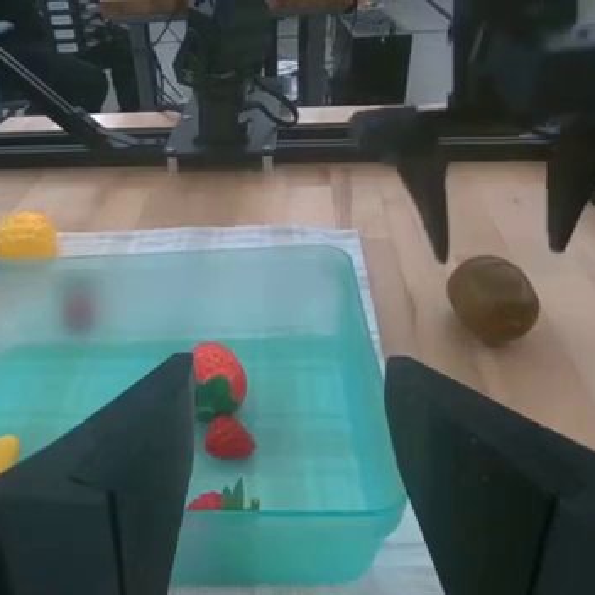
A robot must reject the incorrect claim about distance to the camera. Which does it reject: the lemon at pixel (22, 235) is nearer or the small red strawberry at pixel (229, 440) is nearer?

The lemon is nearer.

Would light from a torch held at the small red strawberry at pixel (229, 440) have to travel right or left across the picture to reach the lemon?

Left.

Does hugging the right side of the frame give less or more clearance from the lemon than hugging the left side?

More.

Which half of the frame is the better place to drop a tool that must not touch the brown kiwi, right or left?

Left.

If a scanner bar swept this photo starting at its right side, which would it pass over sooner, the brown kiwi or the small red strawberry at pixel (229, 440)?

The brown kiwi.

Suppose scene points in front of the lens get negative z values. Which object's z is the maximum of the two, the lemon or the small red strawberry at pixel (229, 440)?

The small red strawberry.

